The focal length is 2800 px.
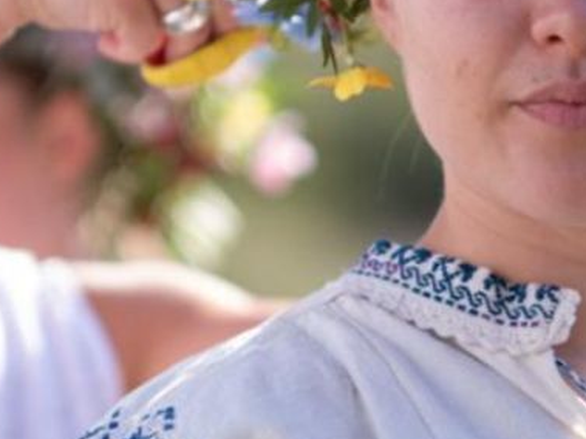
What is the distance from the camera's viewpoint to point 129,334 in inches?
150

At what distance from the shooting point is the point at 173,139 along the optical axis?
5104 millimetres

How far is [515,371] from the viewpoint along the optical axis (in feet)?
8.78

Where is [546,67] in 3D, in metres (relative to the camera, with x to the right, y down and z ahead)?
(0.24, -0.14, 2.60)

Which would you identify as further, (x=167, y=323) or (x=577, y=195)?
(x=167, y=323)

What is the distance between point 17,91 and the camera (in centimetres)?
471

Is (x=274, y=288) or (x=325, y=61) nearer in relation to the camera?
(x=325, y=61)

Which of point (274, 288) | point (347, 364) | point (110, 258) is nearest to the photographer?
point (347, 364)

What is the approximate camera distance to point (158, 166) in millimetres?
5091

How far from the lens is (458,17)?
105 inches

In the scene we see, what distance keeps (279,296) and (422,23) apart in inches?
708

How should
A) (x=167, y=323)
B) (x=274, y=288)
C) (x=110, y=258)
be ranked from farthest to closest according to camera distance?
1. (x=274, y=288)
2. (x=110, y=258)
3. (x=167, y=323)

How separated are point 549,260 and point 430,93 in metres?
0.21

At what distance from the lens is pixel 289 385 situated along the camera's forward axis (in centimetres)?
258

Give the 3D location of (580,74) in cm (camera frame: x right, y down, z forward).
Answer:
(27, -13, 259)

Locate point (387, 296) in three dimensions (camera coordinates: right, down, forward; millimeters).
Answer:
(91, 74, 2720)

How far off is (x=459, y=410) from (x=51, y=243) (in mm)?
2160

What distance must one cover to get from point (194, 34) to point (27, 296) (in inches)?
35.1

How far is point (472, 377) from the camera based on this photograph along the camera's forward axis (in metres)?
2.66

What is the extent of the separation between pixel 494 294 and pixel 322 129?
20676 millimetres

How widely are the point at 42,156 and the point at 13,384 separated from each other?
3.84 feet

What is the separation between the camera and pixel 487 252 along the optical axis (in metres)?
2.76

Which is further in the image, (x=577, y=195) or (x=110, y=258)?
(x=110, y=258)
